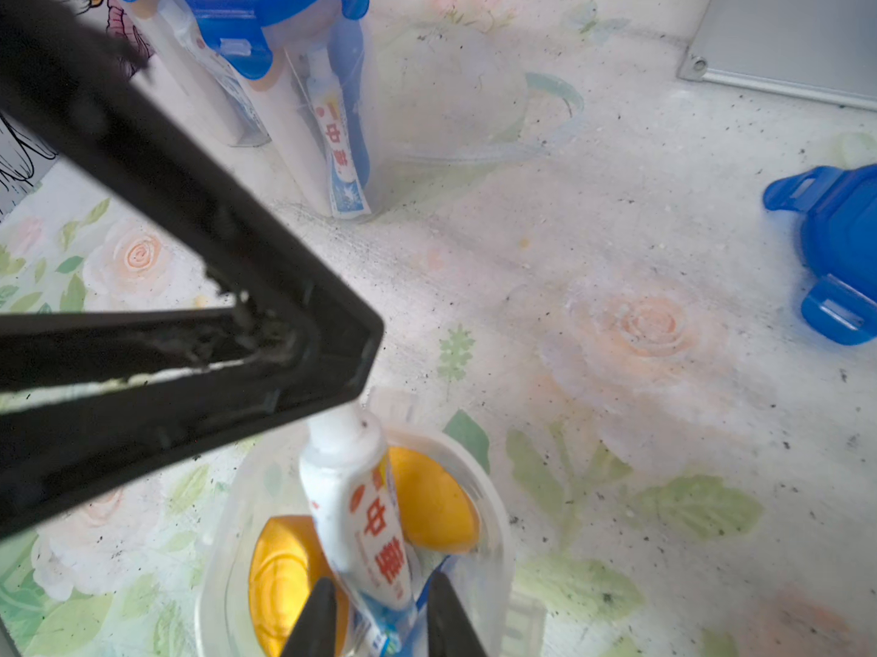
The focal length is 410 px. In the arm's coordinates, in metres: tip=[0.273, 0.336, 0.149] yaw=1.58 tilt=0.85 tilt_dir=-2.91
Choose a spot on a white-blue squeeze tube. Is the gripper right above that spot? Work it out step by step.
White-blue squeeze tube: at (351, 502)
Where the gripper would land: (442, 553)
Error right in the picture ≈ -0.003 m
Error up in the picture ≈ 0.018 m
Picture right, in the arm's axes = (cos(yaw), sin(yaw)) = (cos(1.58), sin(1.58)) = (-0.009, 1.000)
Picture up, in the arm's axes = (-sin(yaw), cos(yaw)) = (-1.000, -0.009)
Move = error right * picture right + error up * picture up = -0.003 * (-0.009, 1.000) + 0.018 * (-1.000, -0.009) = (-0.018, -0.003) m
Target = tip + move = (0.273, 0.336) + (-0.018, -0.003) = (0.255, 0.333) m
Distance to move = sqrt((-0.018)^2 + (-0.003)^2) = 0.018 m
Lined up (within 0.02 m)? 0.018 < 0.02, so yes
